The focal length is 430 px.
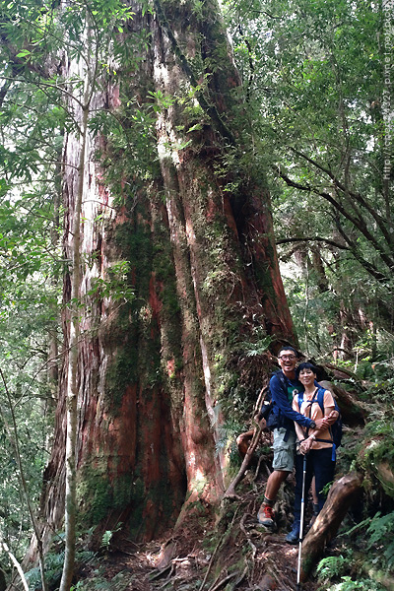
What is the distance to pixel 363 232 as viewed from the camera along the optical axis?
8.83 meters

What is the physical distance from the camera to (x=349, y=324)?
12.8 metres

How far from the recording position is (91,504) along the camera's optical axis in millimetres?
5297

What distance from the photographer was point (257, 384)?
5.15 meters

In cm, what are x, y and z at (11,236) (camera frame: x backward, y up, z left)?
(-540, 73, 231)

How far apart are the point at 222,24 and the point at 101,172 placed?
3.76 m

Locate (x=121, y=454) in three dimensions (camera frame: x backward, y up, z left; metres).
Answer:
(-5.64, -2.07, 0.98)

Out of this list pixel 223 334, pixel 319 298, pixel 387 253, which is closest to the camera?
pixel 223 334

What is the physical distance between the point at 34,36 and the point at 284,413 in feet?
15.1

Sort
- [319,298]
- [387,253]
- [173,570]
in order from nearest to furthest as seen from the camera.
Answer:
[173,570]
[387,253]
[319,298]

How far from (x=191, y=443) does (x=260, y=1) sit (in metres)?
9.01

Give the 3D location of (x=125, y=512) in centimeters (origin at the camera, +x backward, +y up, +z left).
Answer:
(-539, -269, 89)

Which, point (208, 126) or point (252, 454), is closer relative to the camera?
point (252, 454)

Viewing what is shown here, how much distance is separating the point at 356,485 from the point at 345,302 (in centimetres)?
894

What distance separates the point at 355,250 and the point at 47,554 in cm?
775

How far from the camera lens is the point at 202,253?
614 cm

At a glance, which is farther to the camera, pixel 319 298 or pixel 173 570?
pixel 319 298

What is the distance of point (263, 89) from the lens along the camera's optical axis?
8.66 meters

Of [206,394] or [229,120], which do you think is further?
[229,120]

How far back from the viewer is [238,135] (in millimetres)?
7258

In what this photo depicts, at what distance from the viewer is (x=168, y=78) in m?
7.60

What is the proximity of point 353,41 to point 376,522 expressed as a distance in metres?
8.76

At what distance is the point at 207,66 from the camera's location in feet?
24.7
